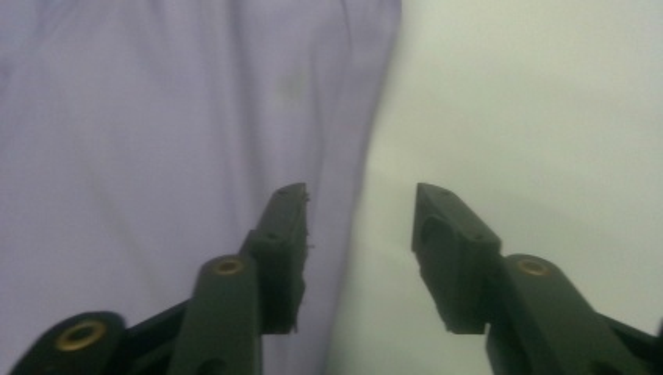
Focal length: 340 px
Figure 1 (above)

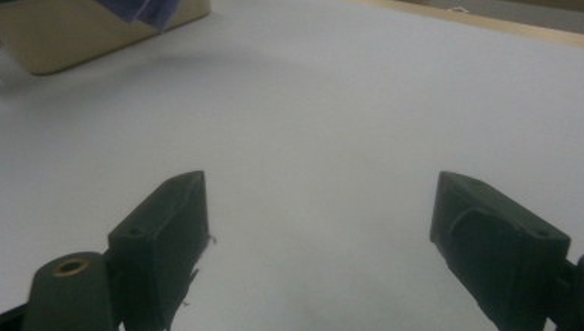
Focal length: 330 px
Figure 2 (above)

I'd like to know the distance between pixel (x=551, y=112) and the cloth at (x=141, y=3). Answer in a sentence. The estimated distance from the cloth at (x=141, y=3) to pixel (x=551, y=112) is 37.0cm.
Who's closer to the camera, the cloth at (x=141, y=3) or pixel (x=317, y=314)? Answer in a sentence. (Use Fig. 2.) The nearer to the camera, of the cloth at (x=141, y=3) and pixel (x=317, y=314), is pixel (x=317, y=314).
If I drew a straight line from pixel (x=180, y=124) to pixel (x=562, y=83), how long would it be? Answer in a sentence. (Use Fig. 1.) The distance from pixel (x=180, y=124) to pixel (x=562, y=83) is 20.9cm.
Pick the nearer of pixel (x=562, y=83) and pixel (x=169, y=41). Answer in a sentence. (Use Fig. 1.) From the camera's viewpoint, the closer of pixel (x=562, y=83) and pixel (x=169, y=41) is pixel (x=562, y=83).
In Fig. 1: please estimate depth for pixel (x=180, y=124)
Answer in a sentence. The distance between the lens and pixel (x=180, y=124) is 19.4cm.
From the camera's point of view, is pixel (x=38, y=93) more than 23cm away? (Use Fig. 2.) Yes.
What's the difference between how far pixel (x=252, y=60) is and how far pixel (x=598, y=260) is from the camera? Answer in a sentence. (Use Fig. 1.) The camera's distance to pixel (x=252, y=60) is greater than its distance to pixel (x=598, y=260) by 4.5cm.
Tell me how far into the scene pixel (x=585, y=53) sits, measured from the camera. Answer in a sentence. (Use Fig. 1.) The distance between the lens and pixel (x=585, y=53) is 18.1cm.
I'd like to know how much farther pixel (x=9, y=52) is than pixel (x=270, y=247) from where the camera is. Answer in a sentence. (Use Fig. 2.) Depth-wise, pixel (x=9, y=52) exceeds pixel (x=270, y=247) by 15.5cm.
